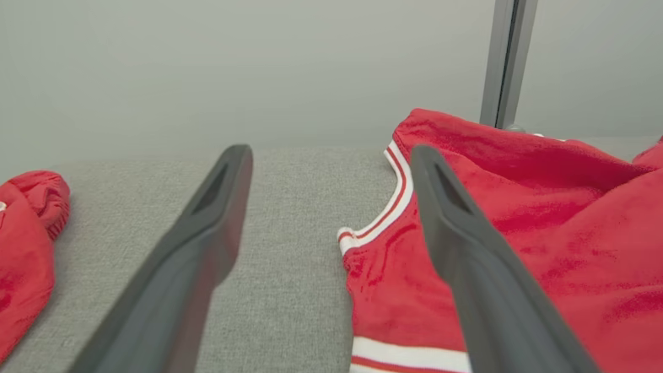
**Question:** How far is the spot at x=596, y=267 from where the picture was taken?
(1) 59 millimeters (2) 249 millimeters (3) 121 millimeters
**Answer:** (2)

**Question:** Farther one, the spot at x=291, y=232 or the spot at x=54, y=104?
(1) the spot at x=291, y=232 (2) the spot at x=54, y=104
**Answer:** (2)

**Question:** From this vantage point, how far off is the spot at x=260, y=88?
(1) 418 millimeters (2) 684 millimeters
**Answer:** (2)

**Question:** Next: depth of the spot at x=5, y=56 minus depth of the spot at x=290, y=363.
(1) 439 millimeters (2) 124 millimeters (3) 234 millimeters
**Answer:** (1)

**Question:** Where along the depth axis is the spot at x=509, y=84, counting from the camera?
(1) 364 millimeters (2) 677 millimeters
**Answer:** (2)

